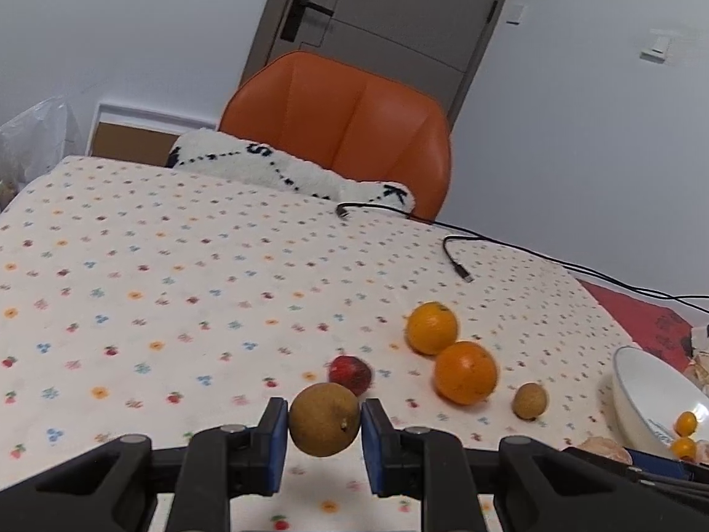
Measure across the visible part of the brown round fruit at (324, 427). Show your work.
Physical span ≈ 2.5 cm
Opposite edges: (324, 382), (324, 456)
Span in the image = 456 - 382 = 74 px
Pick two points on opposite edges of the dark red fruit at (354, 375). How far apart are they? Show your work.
Physical span ≈ 2.6 cm
Opposite edges: (331, 363), (370, 384)
Span in the image = sqrt((370 - 331)^2 + (384 - 363)^2) = 44 px
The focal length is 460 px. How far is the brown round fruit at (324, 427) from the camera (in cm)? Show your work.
Distance from the camera = focal length * physical span / span in the image = 460 * 2.5 / 74 = 15.5 cm
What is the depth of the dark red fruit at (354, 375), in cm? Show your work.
Distance from the camera = focal length * physical span / span in the image = 460 * 2.6 / 44 = 27.2 cm
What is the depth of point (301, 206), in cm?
49.9
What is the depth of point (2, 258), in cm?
24.8
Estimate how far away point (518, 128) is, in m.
1.44
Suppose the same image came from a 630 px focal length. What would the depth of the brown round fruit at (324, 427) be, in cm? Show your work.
Distance from the camera = focal length * physical span / span in the image = 630 * 2.5 / 74 = 21.3 cm
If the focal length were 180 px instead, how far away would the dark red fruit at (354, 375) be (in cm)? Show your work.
Distance from the camera = focal length * physical span / span in the image = 180 * 2.6 / 44 = 10.6 cm
